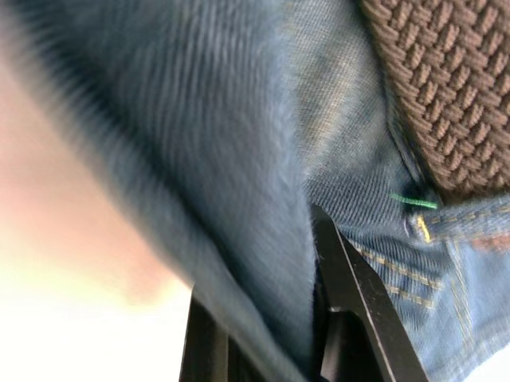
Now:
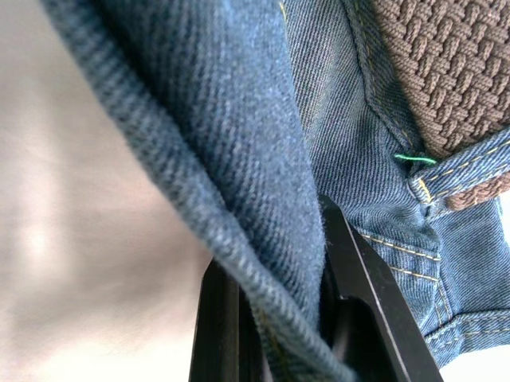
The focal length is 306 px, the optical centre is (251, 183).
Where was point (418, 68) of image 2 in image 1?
moved
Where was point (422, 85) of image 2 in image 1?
moved
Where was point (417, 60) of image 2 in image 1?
moved
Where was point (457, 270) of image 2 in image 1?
out of view
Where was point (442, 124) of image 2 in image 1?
moved
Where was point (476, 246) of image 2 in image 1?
out of view
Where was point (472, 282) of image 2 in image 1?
out of view
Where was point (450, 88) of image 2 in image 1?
moved
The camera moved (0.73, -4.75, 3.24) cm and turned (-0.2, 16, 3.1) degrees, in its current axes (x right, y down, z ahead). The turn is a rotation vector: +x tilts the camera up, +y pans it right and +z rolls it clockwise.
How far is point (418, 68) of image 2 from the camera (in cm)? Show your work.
Same point in image 1: it moved, so can't triangulate
Depth ≈ 8.0 cm
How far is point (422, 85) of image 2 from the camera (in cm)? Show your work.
Same point in image 1: it moved, so can't triangulate
Depth ≈ 8.1 cm
